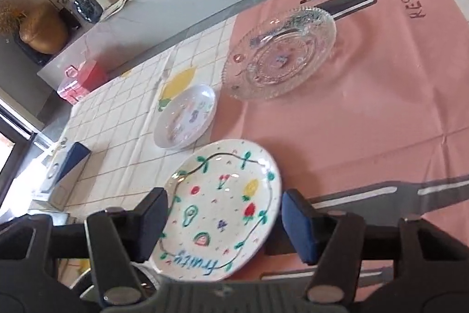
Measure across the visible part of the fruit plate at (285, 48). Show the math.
Physical size: about 15.2 cm
Edges: (229, 94), (329, 14)
Size in pixels = sqrt((329 - 229)^2 + (94 - 14)^2) = 128 px
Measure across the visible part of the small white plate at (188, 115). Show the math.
Physical size: about 9.8 cm
Edges: (157, 146), (213, 90)
Size in pixels = sqrt((213 - 157)^2 + (146 - 90)^2) = 79 px
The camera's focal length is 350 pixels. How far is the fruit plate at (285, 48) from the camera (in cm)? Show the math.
Depth = focal length * physical size / size in pixels = 350 * 15.2 / 128 = 41.6 cm
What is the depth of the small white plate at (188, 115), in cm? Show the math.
Depth = focal length * physical size / size in pixels = 350 * 9.8 / 79 = 43.4 cm
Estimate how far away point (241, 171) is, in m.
0.32
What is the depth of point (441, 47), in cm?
26.7
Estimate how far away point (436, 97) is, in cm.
24.3
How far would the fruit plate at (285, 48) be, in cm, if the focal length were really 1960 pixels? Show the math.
Depth = focal length * physical size / size in pixels = 1960 * 15.2 / 128 = 232.8 cm
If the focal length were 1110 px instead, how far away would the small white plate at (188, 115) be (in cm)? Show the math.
Depth = focal length * physical size / size in pixels = 1110 * 9.8 / 79 = 137.7 cm
